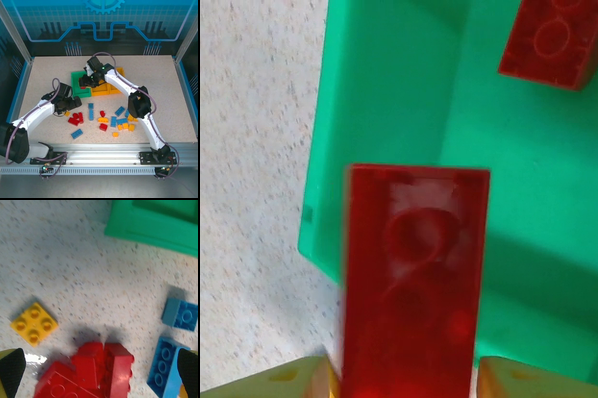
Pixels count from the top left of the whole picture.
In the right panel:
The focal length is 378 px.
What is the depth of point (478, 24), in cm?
17.4
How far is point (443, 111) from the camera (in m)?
0.18
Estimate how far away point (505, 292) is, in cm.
18.1
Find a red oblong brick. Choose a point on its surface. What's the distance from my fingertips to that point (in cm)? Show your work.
Where the fingertips would meet: at (402, 374), depth ≈ 9.3 cm
Red oblong brick: at (414, 298), depth ≈ 9.0 cm
Forward = object depth - fingertip depth = 9.0 - 9.3 = -0.3 cm
Right of the fingertips ≈ 0.3 cm
Down from the fingertips ≈ -1.9 cm
Straight-line distance = √(forward² + right² + down²) = √((-0.3)² + 0.3² + (-1.9)²) = 1.9 cm
